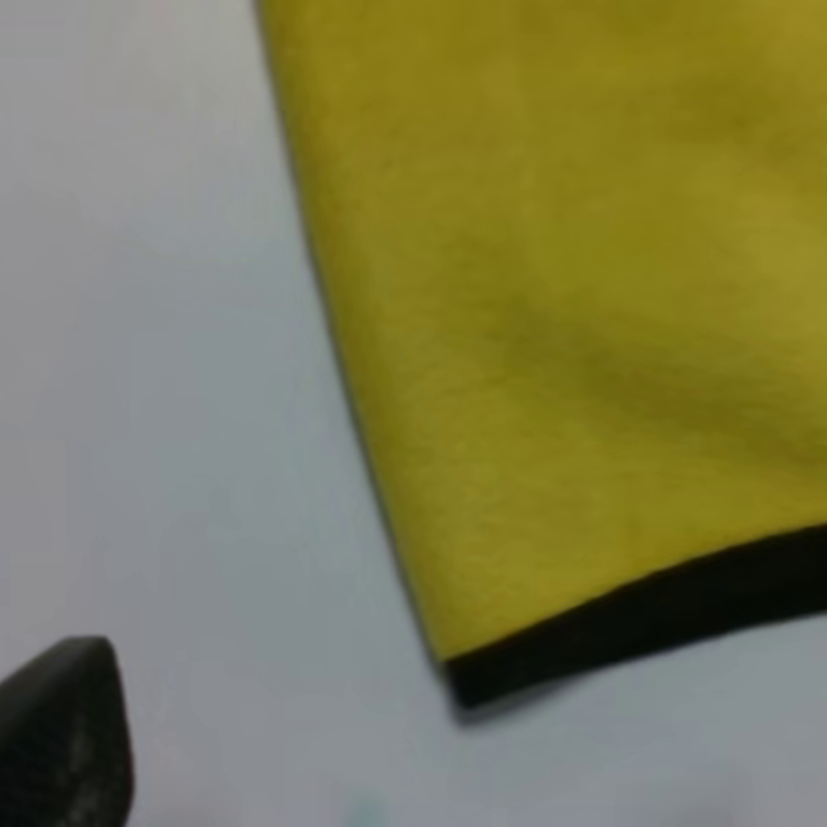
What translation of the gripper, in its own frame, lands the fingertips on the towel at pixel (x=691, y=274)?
Right by 3.4 centimeters, up by 2.3 centimeters and forward by 8.8 centimeters.
